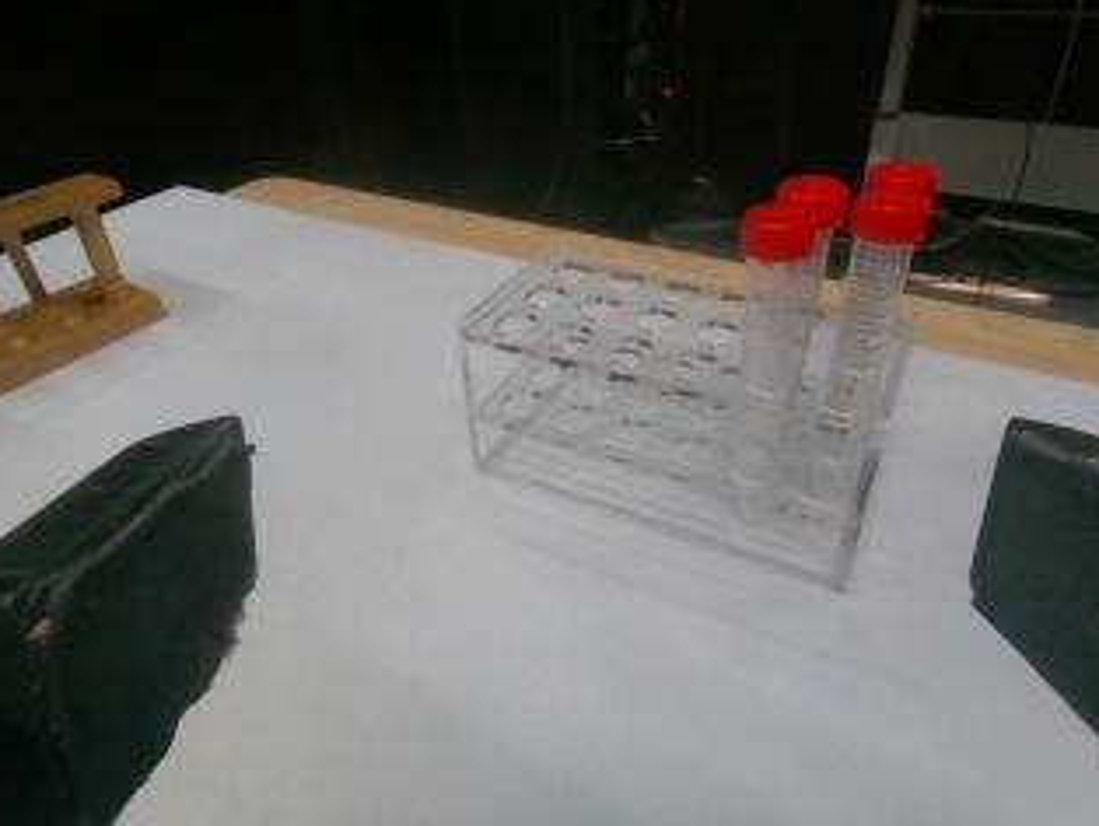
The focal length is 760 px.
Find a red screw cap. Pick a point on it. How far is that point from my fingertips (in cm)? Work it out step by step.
Where the fingertips would meet: pixel (594, 448), depth ~ 11.2 cm
Red screw cap: pixel (887, 218), depth ~ 22.1 cm
Ahead = object depth - fingertip depth = 22.1 - 11.2 = 10.9 cm
Right of the fingertips ~ 9.4 cm
Down from the fingertips ~ -6.1 cm
Total distance = sqrt(ahead**2 + right**2 + down**2) = sqrt(10.9**2 + 9.4**2 + (-6.1)**2) = 15.6 cm
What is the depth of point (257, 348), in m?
0.430
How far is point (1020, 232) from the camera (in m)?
1.887
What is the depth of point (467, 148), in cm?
162.2
